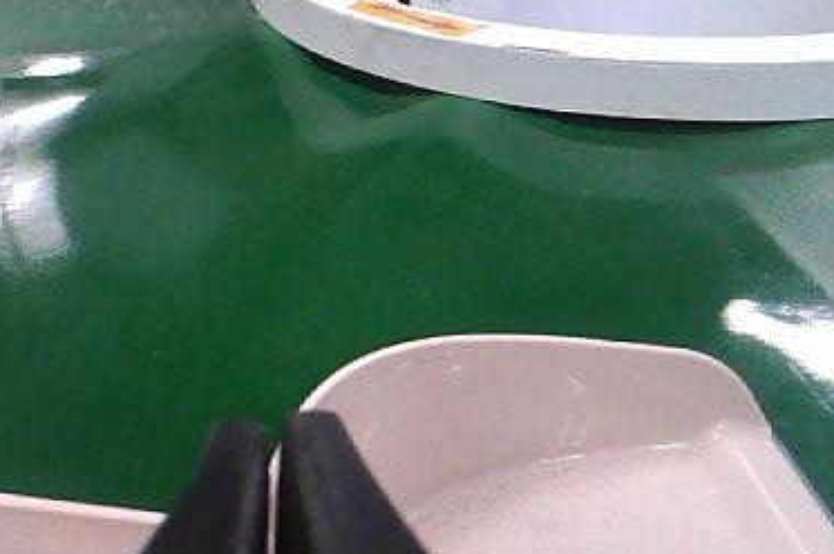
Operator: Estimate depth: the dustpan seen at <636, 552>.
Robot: 30.2 centimeters
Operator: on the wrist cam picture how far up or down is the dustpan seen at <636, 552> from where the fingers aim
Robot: down: 12.5 centimeters
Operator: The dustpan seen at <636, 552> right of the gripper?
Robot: yes
